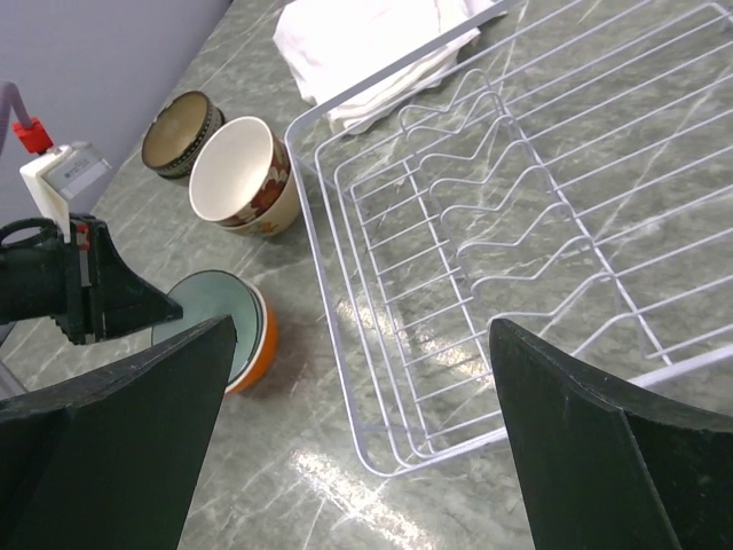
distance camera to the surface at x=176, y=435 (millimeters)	110
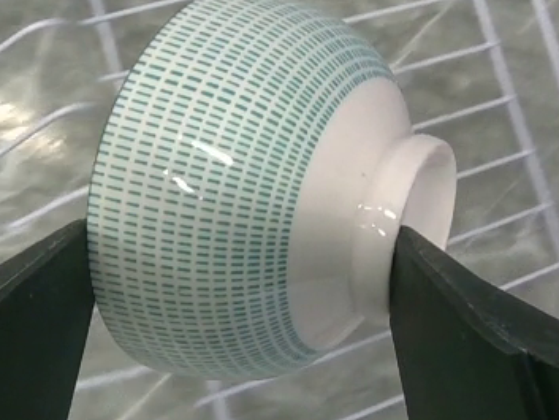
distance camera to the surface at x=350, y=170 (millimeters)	139
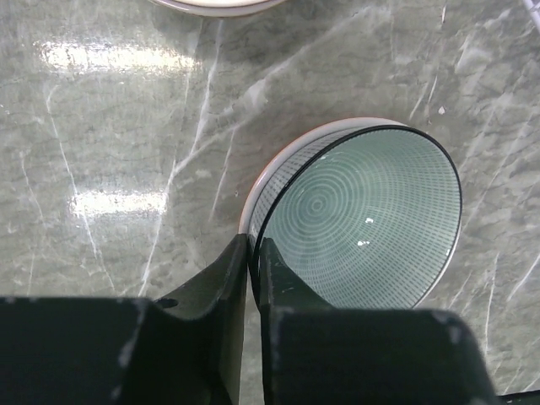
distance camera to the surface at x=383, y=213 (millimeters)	189
